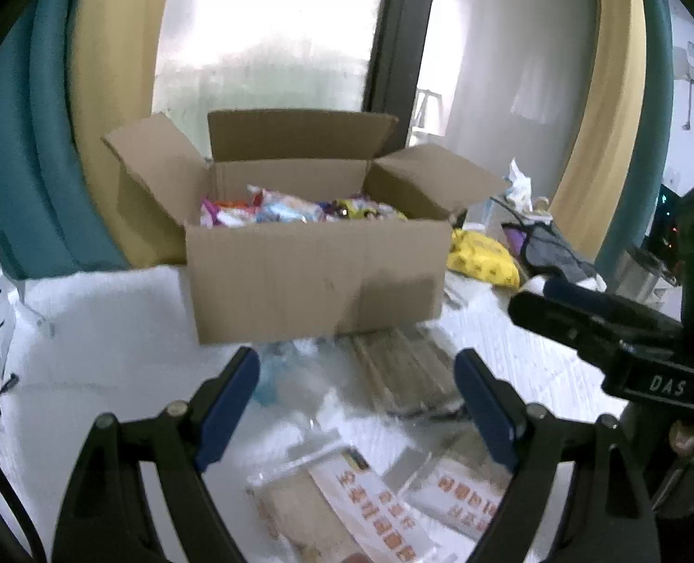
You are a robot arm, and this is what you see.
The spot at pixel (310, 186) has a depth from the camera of 44.8 centimetres.
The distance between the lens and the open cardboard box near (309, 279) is 24.6 centimetres.
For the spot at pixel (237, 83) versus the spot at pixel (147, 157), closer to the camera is the spot at pixel (147, 157).
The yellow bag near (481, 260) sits 37.3 centimetres from the camera.
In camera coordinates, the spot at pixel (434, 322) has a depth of 34.6 centimetres.
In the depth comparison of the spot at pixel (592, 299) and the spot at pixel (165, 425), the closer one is the spot at pixel (165, 425).
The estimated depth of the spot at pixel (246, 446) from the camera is 19.4 centimetres.
